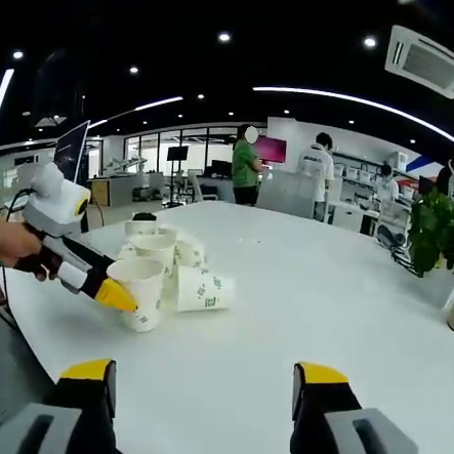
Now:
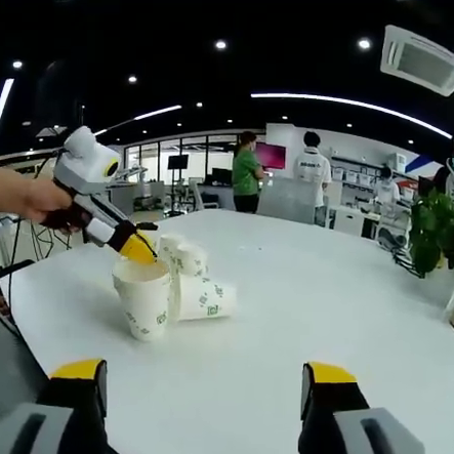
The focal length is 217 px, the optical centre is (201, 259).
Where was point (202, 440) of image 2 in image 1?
[198, 432]
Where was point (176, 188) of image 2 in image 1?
[175, 179]
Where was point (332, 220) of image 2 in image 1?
[331, 216]
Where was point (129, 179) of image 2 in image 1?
[128, 170]
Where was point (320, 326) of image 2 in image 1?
[317, 321]
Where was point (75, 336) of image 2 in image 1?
[73, 327]
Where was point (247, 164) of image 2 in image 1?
[244, 156]
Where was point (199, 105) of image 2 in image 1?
[200, 97]
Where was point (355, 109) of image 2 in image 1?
[358, 106]
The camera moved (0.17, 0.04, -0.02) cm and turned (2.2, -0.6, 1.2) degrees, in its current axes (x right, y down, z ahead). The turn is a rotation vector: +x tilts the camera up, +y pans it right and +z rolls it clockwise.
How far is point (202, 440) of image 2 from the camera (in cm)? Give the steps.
In image 1: (198, 432)
Lens distortion: too large to triangulate
Depth by eye ≈ 14.3 cm
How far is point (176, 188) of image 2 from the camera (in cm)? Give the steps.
In image 1: (175, 179)
Lens distortion: too large to triangulate
Depth by eye ≈ 465.7 cm
